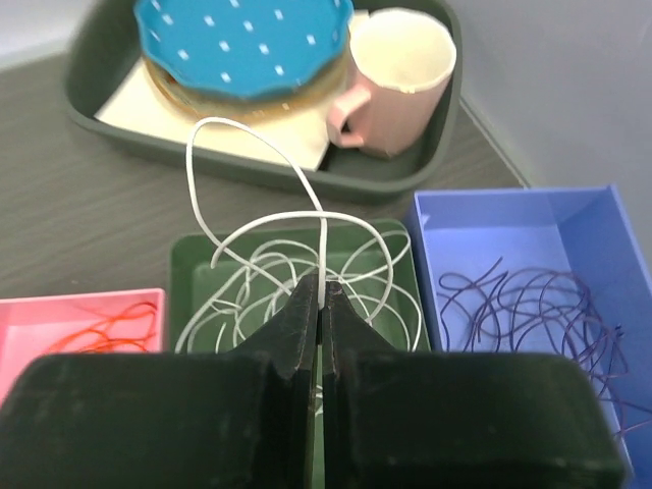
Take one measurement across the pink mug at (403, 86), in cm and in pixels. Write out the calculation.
Actual size ≈ 7.2 cm
Edge pixels: (353, 71), (439, 97)
Size in the image = √((439 − 353)² + (97 − 71)²) = 90 px
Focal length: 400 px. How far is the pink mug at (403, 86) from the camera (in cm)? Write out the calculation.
Distance from the camera = focal length × actual size / size in the image = 400 × 7.2 / 90 = 32.0 cm
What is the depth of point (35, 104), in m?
0.41
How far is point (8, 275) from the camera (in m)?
0.34
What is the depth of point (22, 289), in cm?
33.5
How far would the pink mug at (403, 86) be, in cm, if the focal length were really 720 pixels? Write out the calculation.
Distance from the camera = focal length × actual size / size in the image = 720 × 7.2 / 90 = 57.6 cm
